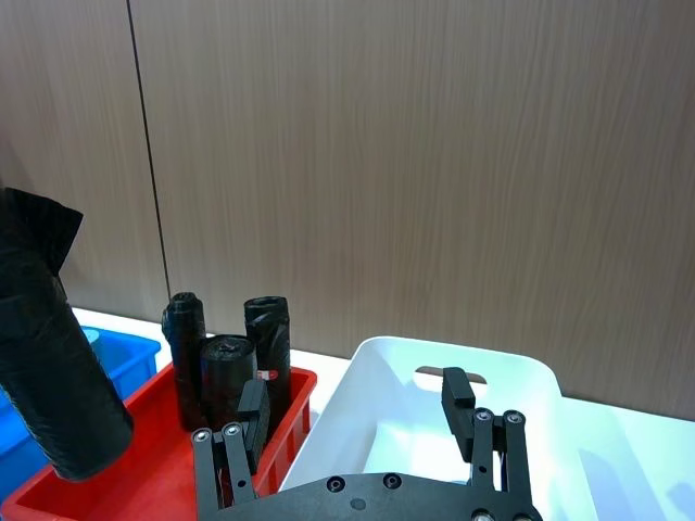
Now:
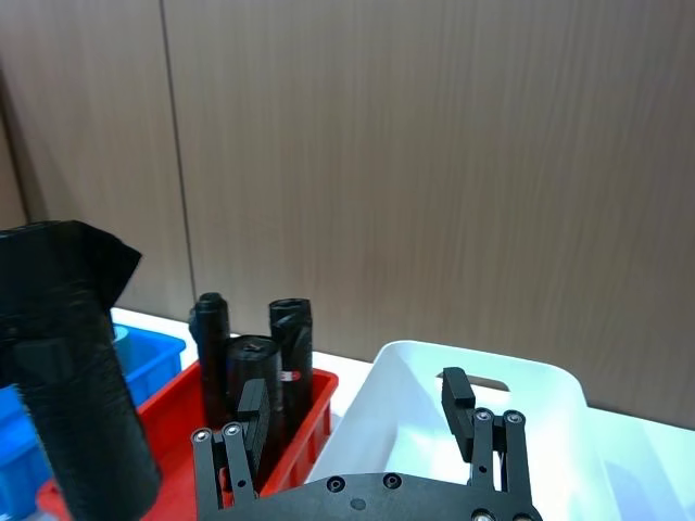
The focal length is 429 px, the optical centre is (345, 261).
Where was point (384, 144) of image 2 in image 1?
[360, 140]
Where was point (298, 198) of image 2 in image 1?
[273, 194]
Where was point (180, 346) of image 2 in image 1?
[155, 348]
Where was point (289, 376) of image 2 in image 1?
[266, 375]
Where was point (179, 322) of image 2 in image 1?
[153, 323]
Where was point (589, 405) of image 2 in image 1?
[563, 395]
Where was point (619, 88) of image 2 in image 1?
[589, 83]
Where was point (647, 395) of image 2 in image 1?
[619, 384]
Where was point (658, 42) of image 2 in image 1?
[625, 39]
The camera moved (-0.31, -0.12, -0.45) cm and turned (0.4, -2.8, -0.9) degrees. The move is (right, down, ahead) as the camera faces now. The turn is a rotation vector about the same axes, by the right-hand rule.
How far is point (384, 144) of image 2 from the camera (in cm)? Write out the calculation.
Same point in image 1: (360, 140)
Lens distortion: small
Without the rotation = (360, 140) rotated by (-0.4, 2.8, 0.9) degrees = (383, 143)
Disparity in x = 383 − 384 = -1 px, too small to triangulate
Depth by eye ≈ 55.3 cm
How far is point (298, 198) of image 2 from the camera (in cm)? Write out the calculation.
Same point in image 1: (273, 194)
Lens distortion: small
Without the rotation = (273, 194) rotated by (-0.4, 2.8, 0.9) degrees = (295, 197)
Disparity in x = 295 − 298 = -3 px, too small to triangulate
Depth by eye ≈ 62.2 cm
